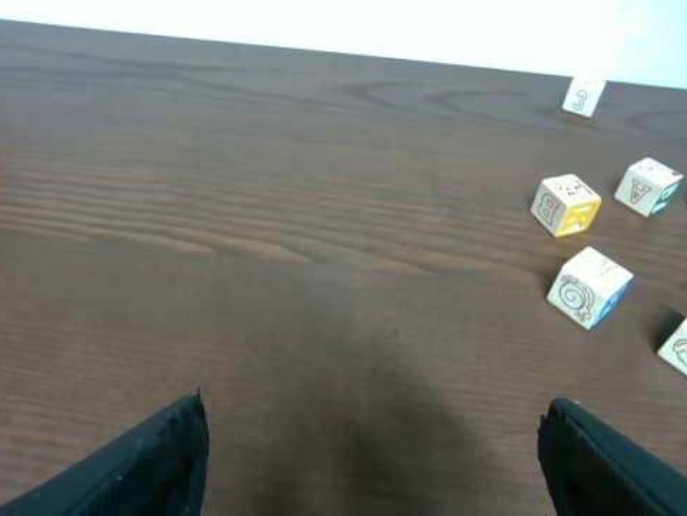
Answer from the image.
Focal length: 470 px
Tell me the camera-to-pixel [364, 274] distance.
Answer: 28.5 cm
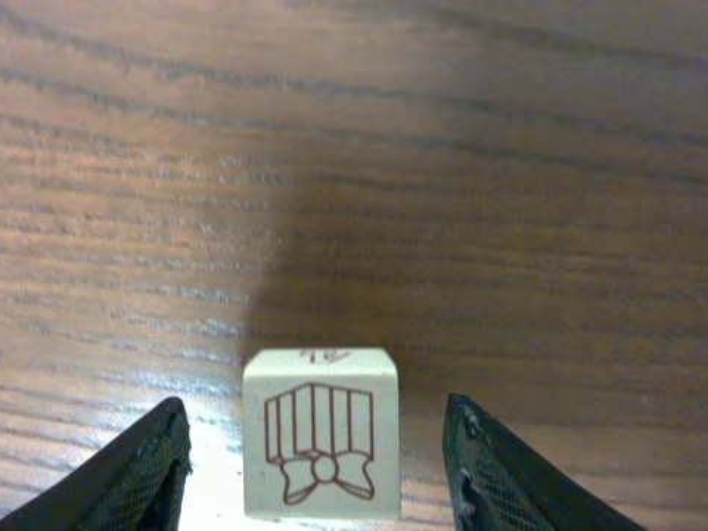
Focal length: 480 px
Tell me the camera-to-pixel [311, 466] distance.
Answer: 9.1 cm
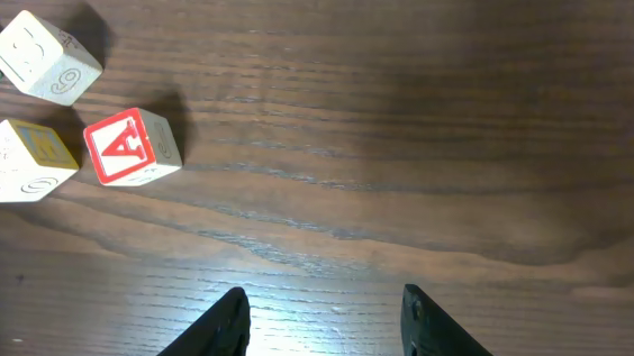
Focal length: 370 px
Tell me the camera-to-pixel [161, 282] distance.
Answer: 19.9 cm
